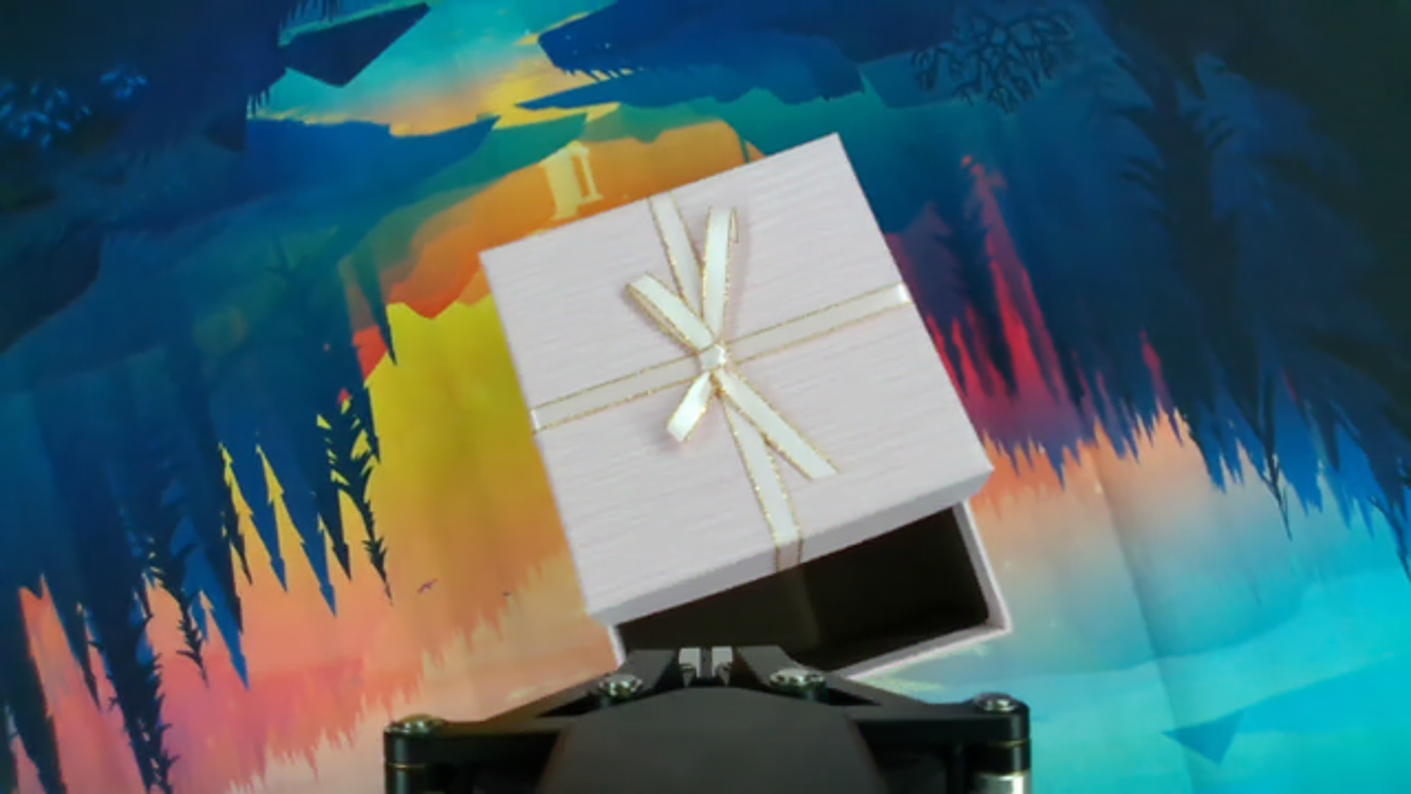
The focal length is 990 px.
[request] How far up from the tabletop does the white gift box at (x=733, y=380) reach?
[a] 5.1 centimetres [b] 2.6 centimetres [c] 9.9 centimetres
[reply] [c]
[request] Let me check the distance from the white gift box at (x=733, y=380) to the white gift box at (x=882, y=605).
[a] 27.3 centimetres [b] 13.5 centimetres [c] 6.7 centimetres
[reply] [b]
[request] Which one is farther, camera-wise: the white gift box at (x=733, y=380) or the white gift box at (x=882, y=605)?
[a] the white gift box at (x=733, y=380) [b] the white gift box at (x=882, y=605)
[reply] [b]
